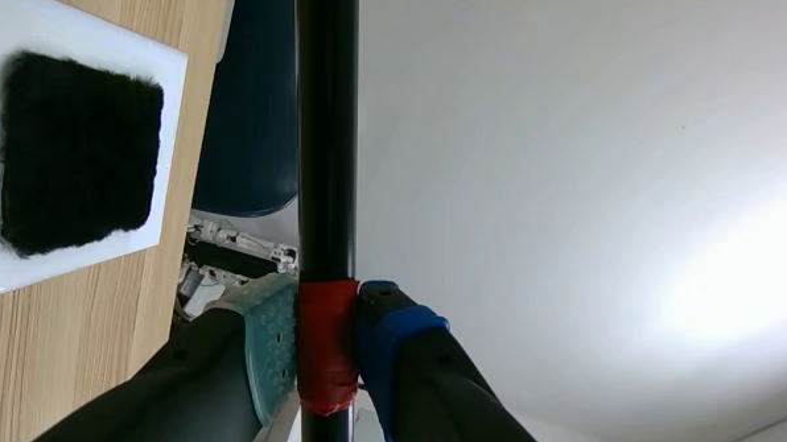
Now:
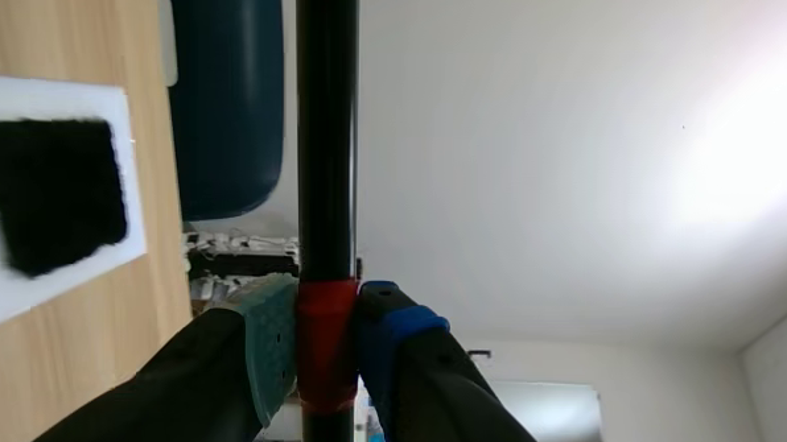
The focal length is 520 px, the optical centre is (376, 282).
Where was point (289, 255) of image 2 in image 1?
[274, 261]
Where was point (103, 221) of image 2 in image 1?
[124, 201]
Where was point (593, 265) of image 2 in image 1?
[569, 346]
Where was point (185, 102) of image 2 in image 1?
[221, 85]
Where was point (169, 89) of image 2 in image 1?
[216, 66]
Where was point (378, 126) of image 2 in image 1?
[398, 157]
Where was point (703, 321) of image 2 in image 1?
[659, 424]
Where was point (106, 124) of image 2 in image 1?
[159, 91]
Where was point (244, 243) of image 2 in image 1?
[232, 237]
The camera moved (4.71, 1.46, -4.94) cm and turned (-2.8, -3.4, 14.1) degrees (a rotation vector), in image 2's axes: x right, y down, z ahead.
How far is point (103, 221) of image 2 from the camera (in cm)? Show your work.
In image 1: (124, 201)
Lens distortion: small
Without the rotation = (124, 201) rotated by (2.8, 3.4, -14.1) degrees = (145, 237)
Disparity in x = 145 - 103 = 42 px
Pixels from centre = 145 - 376 = -231 px
Depth = (focal length * move right - pixels from centre * move ahead) / disparity = (520 * 4.71 - (-231) * (-4.94)) / 42 = (2449.2 - 1141.14) / 42 = 1308.06 / 42 = 31.1 cm
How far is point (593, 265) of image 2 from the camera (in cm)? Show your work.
In image 1: (569, 346)
Lens distortion: small
Without the rotation = (569, 346) rotated by (2.8, 3.4, -14.1) degrees = (611, 268)
Disparity in x = 611 - 593 = 18 px
Pixels from centre = 611 - 376 = 235 px
Depth = (focal length * move right - pixels from centre * move ahead) / disparity = (520 * 4.71 - 235 * (-4.94)) / 18 = (2449.2 - (-1160.9)) / 18 = 3610.1 / 18 = 200.6 cm
